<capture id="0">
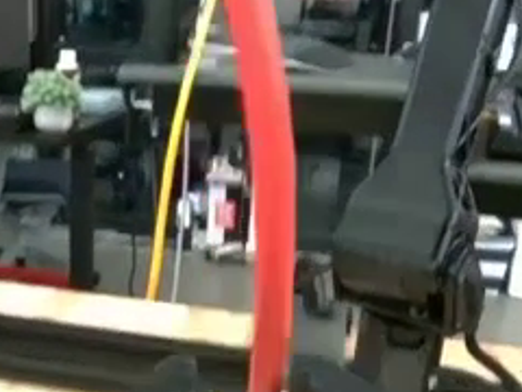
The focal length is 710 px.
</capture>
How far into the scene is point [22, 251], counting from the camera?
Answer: 8.9 feet
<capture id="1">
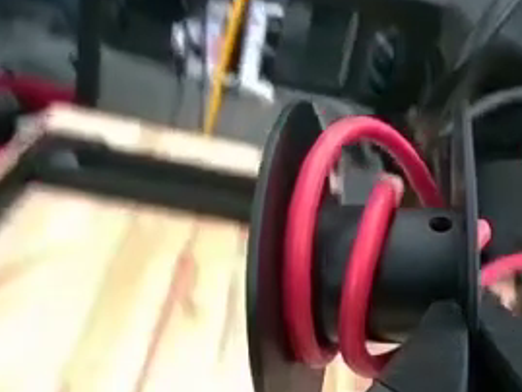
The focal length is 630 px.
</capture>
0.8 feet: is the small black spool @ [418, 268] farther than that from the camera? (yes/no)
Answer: No
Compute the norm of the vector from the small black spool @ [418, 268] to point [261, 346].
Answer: 0.1 feet
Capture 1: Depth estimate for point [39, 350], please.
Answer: 1.4 feet
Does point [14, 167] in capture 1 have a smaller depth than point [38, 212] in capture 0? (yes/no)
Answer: Yes
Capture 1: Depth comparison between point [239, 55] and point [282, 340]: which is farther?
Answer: Point [239, 55]
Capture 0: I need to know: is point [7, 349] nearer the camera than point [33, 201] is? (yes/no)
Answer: Yes
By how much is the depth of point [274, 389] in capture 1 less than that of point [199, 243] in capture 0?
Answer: 10.2 feet
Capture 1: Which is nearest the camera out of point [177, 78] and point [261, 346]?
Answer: Point [261, 346]
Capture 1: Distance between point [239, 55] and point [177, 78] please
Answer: 1.1 feet
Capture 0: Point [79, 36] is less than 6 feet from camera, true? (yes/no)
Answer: No
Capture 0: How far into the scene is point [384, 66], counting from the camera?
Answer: 3.4 feet
